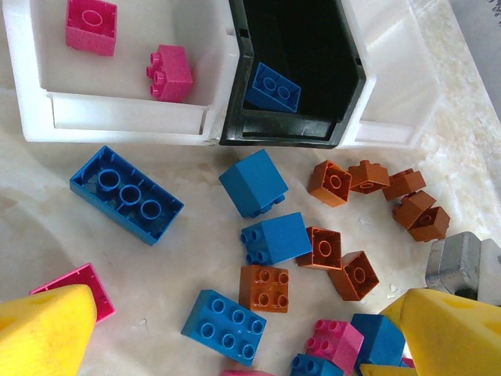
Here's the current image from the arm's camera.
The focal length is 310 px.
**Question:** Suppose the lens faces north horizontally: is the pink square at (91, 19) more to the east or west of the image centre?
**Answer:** west

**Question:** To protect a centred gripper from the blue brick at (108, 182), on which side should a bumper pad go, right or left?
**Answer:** left

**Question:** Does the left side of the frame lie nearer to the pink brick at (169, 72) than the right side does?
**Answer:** yes

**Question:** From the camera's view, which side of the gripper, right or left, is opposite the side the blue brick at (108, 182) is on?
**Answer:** right

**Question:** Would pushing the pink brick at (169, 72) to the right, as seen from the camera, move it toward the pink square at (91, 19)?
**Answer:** no

